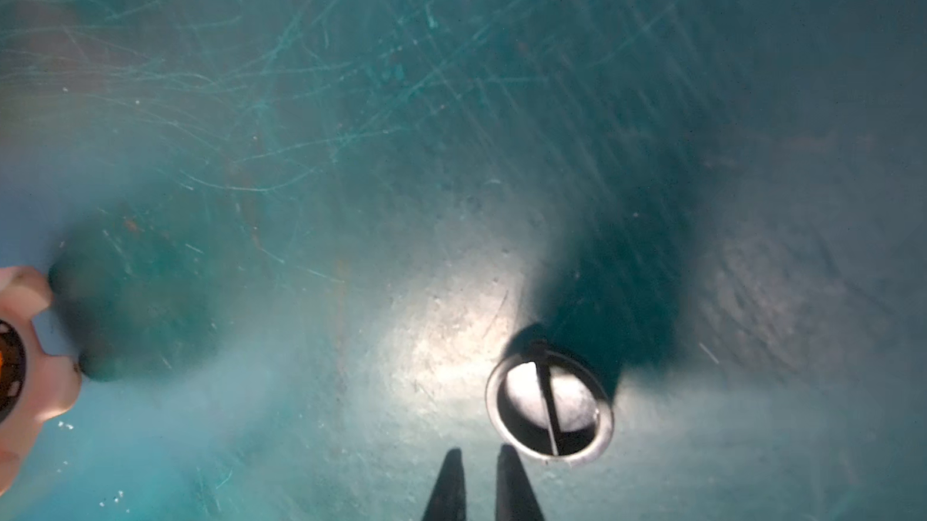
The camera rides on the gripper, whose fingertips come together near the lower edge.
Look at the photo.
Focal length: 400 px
Measured sideways from the fingers, the position of the rounded peach-pink plastic piggy bank is 8.1 inches to the left.
Depth-wise, along the approach, the rounded peach-pink plastic piggy bank lies in front of the fingers by 3.0 inches.
